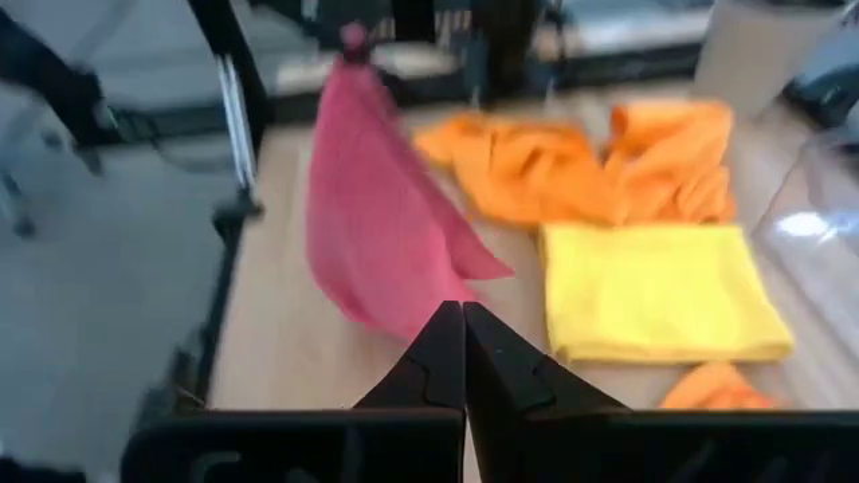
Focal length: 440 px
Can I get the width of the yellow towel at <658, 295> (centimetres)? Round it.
19 cm

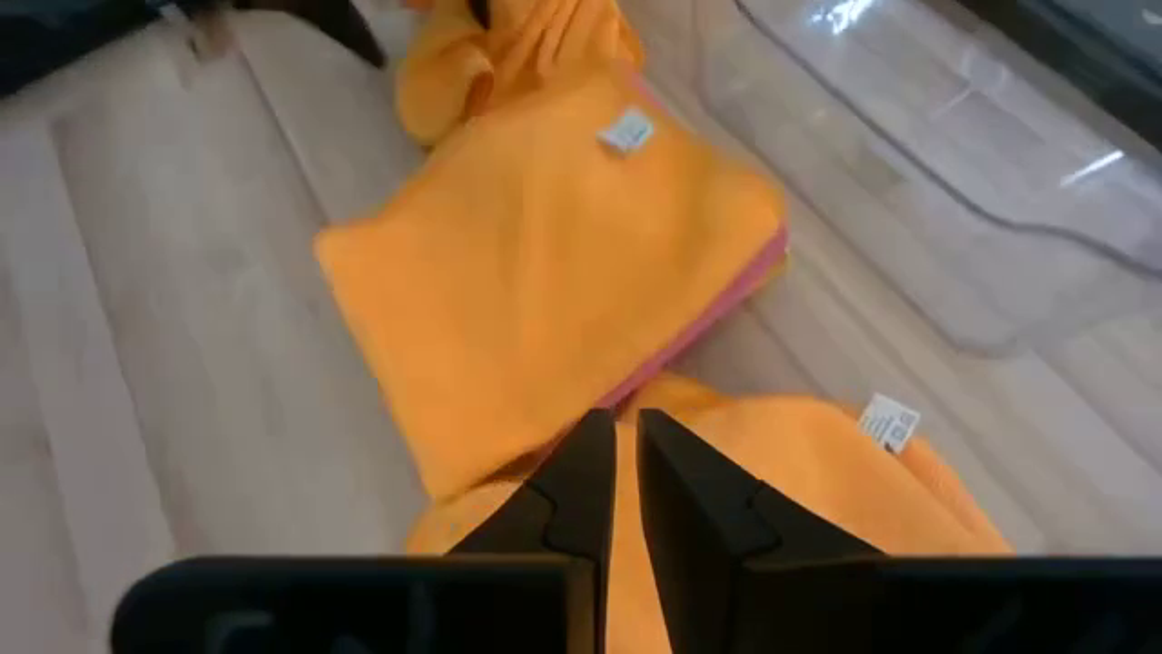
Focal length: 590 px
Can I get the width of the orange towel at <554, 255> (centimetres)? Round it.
19 cm

